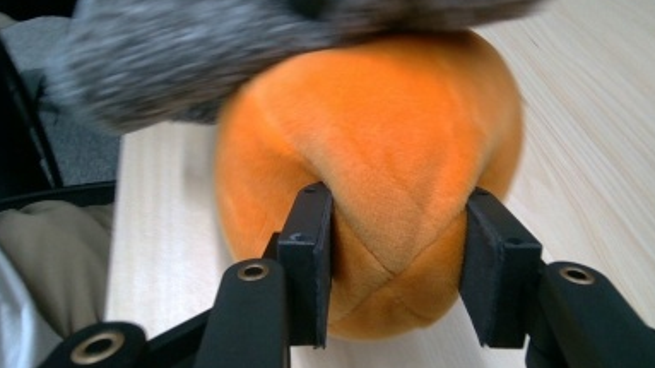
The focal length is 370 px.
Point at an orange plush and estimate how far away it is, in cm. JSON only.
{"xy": [382, 118], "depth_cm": 8.5}
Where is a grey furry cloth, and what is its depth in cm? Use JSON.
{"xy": [173, 38], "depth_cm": 11.6}
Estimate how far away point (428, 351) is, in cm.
17.3
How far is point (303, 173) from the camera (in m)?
0.09
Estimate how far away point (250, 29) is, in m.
0.11
